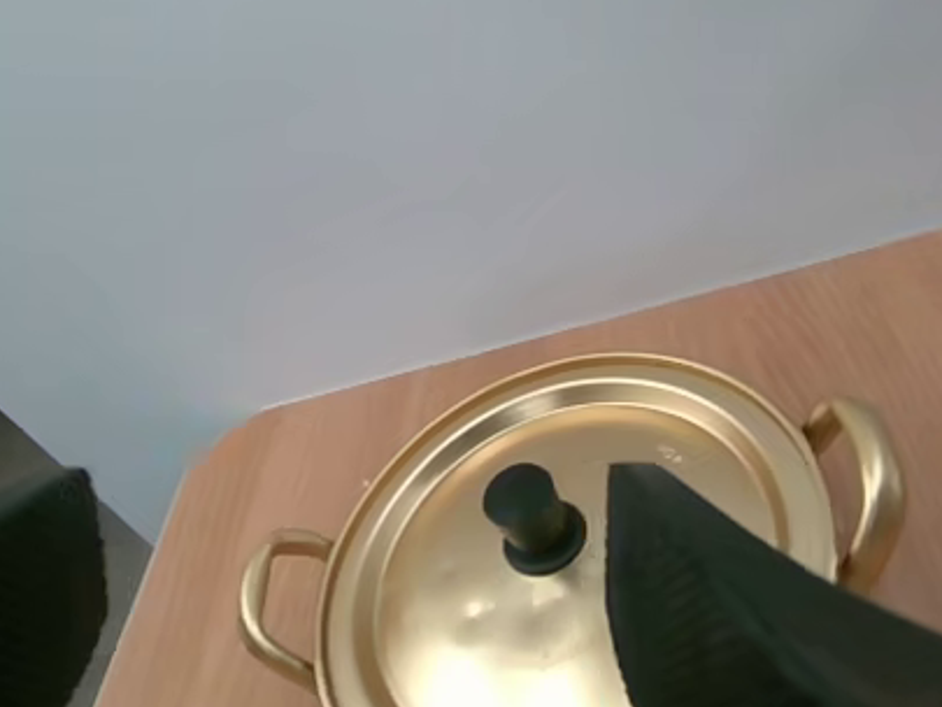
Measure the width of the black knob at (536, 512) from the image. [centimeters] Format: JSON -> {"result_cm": 2.2}
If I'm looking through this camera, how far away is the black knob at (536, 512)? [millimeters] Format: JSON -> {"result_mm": 267}
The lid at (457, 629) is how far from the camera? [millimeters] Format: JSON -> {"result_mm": 280}
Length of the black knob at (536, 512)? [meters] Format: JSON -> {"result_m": 0.033}
